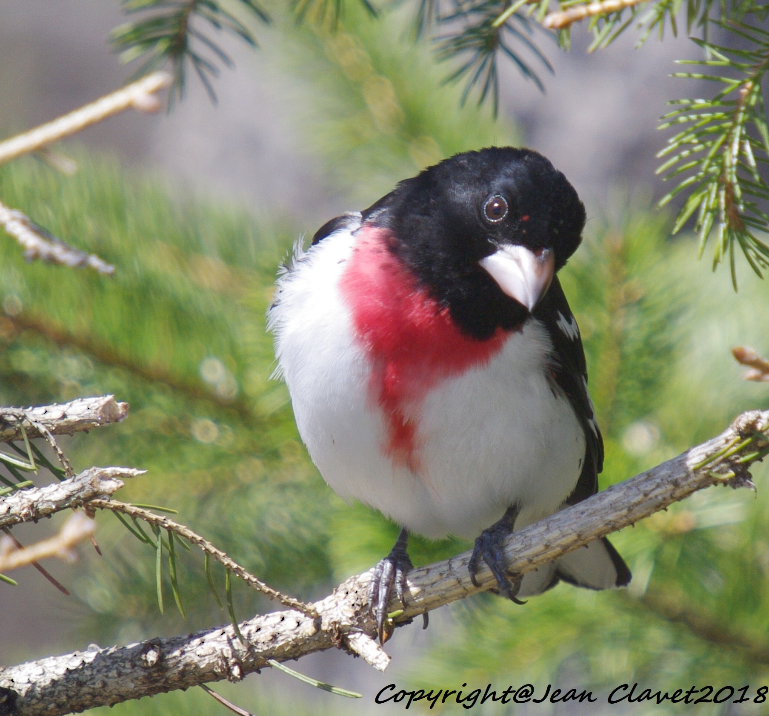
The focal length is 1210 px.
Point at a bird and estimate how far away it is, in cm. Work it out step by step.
Pixel: (448, 366)
Edge pixels: (421, 173), (502, 593)
Size in pixels = √((502 − 421)² + (593 − 173)²) = 428 px
Physical size ≈ 9.8 cm
Distance = focal length × physical size ÷ size in pixels = 1210 × 9.8 ÷ 428 = 27.7 cm
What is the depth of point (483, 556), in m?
0.252
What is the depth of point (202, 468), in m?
0.301
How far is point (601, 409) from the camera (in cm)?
29.2
